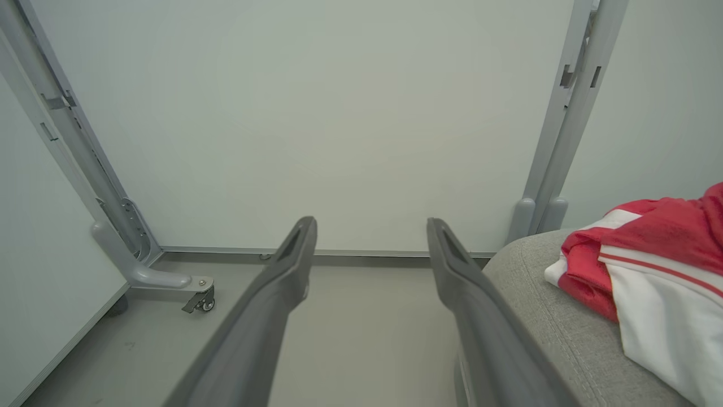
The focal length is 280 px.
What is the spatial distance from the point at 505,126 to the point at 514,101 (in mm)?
48

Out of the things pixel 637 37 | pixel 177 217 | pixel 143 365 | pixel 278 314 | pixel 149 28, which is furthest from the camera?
pixel 177 217

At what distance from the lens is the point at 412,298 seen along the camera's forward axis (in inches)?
27.18

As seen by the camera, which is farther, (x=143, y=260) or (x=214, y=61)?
(x=143, y=260)

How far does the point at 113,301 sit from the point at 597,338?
2.919 ft

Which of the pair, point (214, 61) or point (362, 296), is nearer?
point (214, 61)

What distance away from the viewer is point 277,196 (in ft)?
2.184

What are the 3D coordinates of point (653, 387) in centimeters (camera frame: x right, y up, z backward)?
(21.5, -13.6, -18.7)

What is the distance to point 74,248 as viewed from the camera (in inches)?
21.47

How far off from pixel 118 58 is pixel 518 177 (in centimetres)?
85.0

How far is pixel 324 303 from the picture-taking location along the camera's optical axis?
0.691 m

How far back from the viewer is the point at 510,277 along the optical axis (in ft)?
1.094

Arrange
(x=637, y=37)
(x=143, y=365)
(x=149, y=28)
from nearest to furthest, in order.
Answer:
(x=637, y=37), (x=149, y=28), (x=143, y=365)

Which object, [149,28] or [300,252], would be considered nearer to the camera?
[300,252]

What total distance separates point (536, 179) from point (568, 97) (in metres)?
0.170

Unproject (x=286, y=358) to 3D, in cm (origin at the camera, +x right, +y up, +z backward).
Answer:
(-15.6, -32.9, -57.6)

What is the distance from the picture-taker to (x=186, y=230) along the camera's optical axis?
2.456ft

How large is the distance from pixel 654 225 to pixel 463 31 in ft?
1.319

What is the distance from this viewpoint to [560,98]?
1.653 ft

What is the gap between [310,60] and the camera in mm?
503

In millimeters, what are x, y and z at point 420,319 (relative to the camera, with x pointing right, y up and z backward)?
(137, -271, -636)

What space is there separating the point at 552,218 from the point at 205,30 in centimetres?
80.7

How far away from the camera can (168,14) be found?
47.7cm
